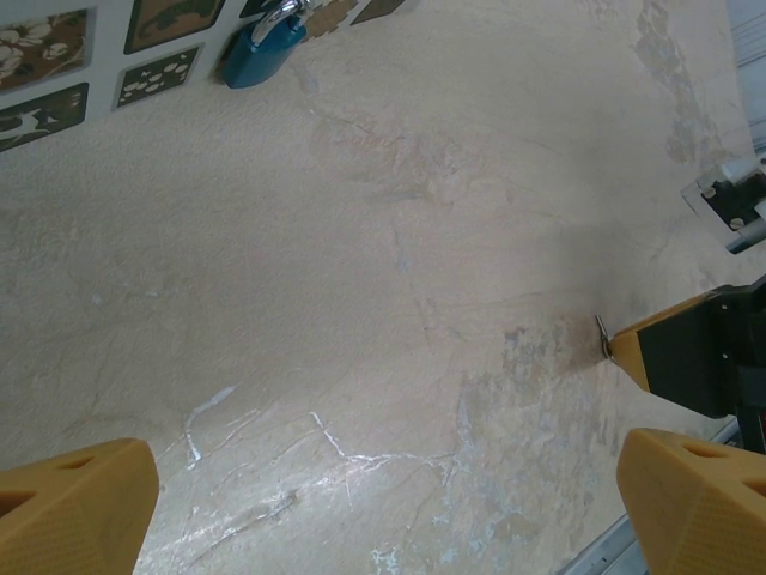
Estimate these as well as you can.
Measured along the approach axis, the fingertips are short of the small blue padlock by four inches.
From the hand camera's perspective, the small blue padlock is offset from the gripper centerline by three inches up.
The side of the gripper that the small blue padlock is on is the left.
